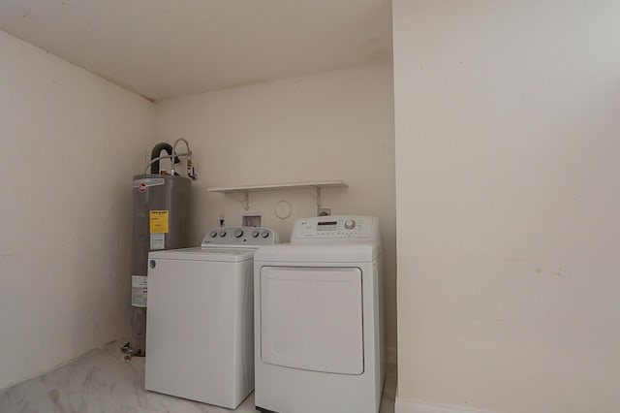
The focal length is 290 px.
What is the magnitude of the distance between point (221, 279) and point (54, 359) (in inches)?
56.9

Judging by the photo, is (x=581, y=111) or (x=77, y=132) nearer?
(x=581, y=111)

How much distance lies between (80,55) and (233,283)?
6.39 ft

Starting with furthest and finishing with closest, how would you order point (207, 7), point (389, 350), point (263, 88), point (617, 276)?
point (263, 88)
point (389, 350)
point (207, 7)
point (617, 276)

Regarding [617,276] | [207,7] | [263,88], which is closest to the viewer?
[617,276]

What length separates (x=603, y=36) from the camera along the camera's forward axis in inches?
47.4

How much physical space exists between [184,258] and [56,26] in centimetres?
157

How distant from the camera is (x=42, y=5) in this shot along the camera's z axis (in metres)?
1.54

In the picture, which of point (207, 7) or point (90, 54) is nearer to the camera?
point (207, 7)

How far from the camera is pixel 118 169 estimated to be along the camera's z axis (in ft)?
7.99

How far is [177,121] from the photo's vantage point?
273 cm

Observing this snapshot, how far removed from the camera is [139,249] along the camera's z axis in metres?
2.15

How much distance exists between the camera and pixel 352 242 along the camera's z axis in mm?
1652

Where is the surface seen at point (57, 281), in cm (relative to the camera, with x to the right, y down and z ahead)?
(-172, 51, 198)

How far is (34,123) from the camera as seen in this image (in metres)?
1.88

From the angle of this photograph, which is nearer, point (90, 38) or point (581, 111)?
point (581, 111)

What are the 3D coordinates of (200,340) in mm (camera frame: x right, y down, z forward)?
(-586, 715, 1549)

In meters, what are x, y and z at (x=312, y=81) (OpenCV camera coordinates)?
(0.02, -0.99, 2.32)

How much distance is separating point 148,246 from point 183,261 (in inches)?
28.1

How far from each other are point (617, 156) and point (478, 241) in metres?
0.62

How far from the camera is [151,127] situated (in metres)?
2.78

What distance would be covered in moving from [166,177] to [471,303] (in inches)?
82.1

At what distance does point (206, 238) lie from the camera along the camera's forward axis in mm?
2121
